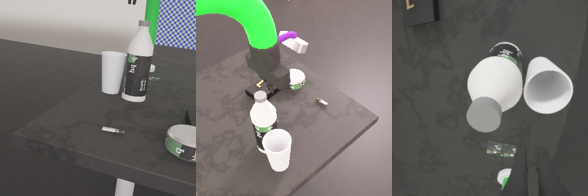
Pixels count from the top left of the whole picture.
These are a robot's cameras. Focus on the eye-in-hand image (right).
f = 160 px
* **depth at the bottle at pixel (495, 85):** 0.157 m
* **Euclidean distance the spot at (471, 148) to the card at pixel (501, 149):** 0.088 m
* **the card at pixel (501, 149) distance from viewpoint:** 0.444 m
